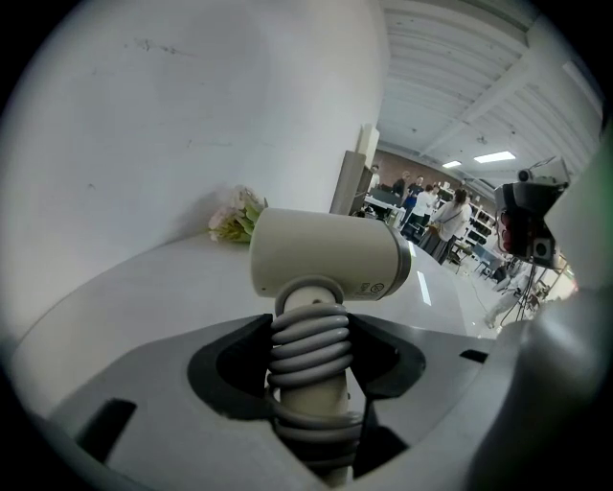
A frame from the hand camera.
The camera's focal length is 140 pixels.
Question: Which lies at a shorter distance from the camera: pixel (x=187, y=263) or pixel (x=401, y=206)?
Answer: Pixel (x=187, y=263)

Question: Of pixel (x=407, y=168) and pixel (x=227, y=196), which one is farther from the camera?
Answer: Pixel (x=407, y=168)

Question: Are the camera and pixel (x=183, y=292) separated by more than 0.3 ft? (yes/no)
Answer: Yes

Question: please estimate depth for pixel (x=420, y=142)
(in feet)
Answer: 11.0 ft

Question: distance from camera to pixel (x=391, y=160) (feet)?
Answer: 16.4 ft

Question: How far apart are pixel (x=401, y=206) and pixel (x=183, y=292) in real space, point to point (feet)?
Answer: 14.0 ft

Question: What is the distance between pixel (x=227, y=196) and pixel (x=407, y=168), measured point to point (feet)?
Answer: 22.6 ft

